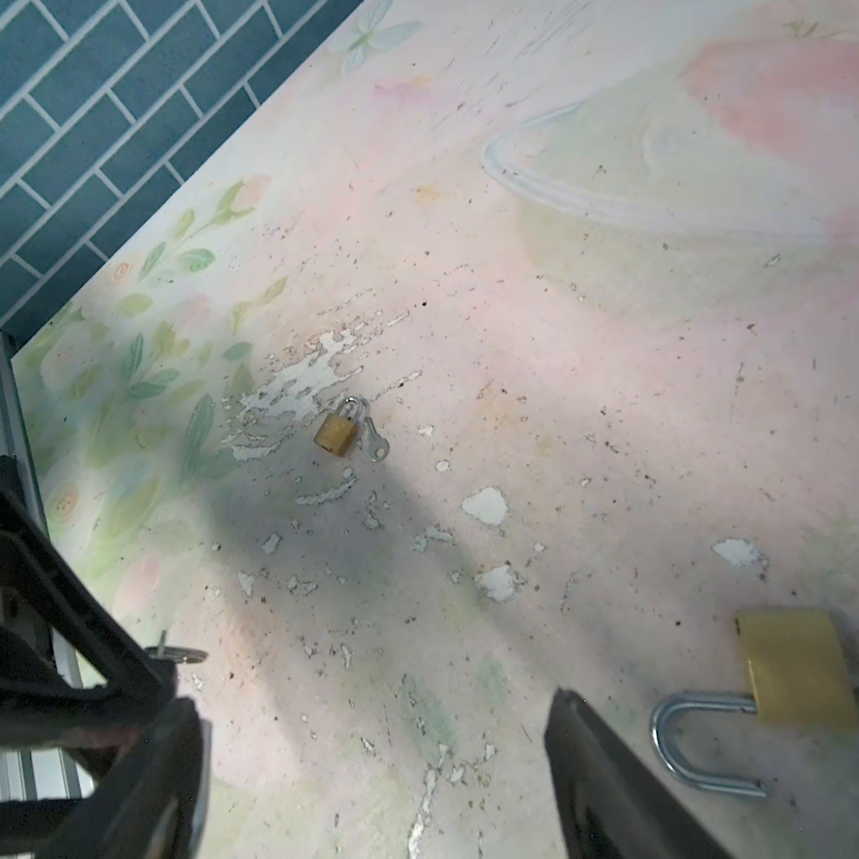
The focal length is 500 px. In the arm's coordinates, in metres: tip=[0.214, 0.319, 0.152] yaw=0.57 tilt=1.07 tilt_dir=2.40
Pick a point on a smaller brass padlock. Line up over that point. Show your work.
Smaller brass padlock: at (336, 435)
Where the gripper would land: (507, 740)
Gap right in the image ~ -0.076 m
Gap up in the image ~ 0.147 m
Image right, in the arm's axes = (cos(yaw), sin(yaw)) = (cos(0.57), sin(0.57)) = (0.842, 0.540)
Image up, in the arm's axes = (-sin(yaw), cos(yaw)) = (-0.540, 0.842)
Move = gap right * image right + gap up * image up = -0.076 * (0.842, 0.540) + 0.147 * (-0.540, 0.842) = (-0.143, 0.083) m
Target = tip + move = (0.214, 0.319) + (-0.143, 0.083) = (0.071, 0.402) m
Length of the move = sqrt((-0.143)**2 + 0.083**2) = 0.165 m
Lined up before moving (within 0.02 m)? 0.165 >= 0.02, so no
